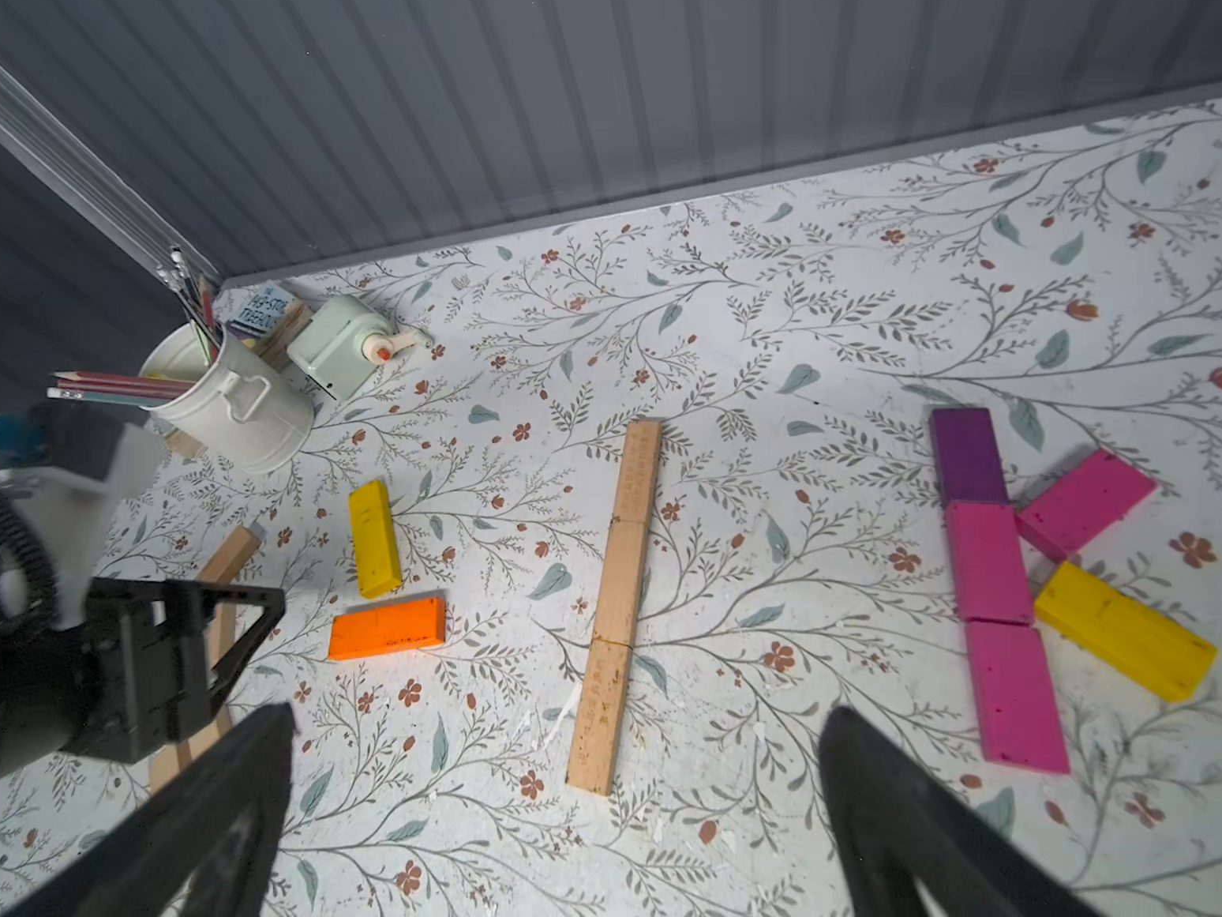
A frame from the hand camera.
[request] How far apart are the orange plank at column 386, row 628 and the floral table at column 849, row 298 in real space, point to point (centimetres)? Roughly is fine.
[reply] 42
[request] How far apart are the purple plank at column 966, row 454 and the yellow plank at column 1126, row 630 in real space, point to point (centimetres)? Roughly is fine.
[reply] 10
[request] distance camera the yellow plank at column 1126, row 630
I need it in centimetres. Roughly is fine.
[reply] 26
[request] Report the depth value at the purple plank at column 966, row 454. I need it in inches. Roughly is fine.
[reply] 12
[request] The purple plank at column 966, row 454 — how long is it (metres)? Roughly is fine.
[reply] 0.06
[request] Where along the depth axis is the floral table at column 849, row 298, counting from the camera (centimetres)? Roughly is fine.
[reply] 41
